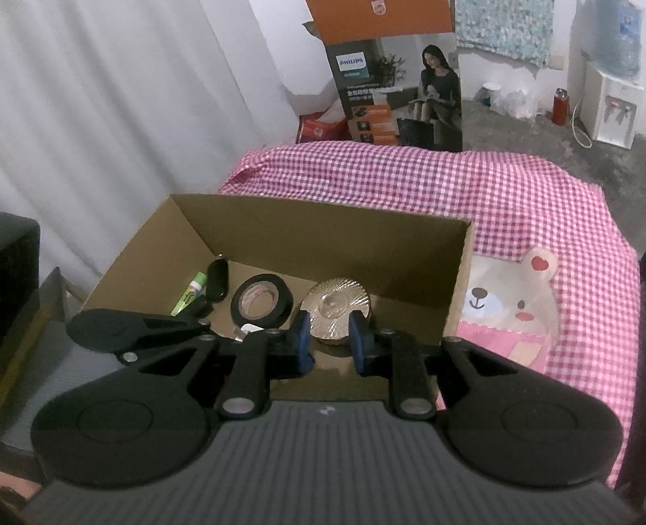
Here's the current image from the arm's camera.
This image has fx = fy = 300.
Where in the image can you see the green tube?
189,298

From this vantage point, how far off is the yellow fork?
I'd need a view that shows the yellow fork, and this one doesn't.

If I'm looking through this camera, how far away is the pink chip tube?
No pink chip tube in view, so I can't say.

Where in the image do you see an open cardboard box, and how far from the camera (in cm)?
323,246, 25.0 cm

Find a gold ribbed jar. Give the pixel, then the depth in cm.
336,310, 22.9 cm

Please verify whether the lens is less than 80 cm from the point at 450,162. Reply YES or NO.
YES

